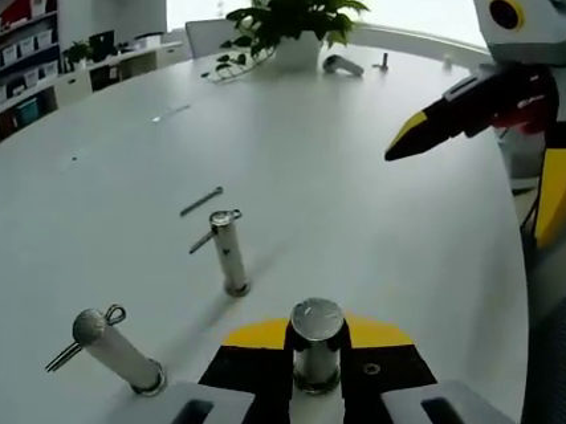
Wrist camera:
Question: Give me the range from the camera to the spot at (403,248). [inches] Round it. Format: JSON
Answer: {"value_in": 8}

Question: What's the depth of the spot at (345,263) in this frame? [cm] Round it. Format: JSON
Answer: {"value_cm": 20}

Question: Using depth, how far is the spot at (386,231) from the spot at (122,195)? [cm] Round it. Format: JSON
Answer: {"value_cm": 28}

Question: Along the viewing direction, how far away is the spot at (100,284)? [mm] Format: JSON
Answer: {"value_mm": 187}

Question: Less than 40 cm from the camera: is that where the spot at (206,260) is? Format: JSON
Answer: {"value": true}

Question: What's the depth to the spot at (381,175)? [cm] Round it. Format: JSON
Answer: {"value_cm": 30}

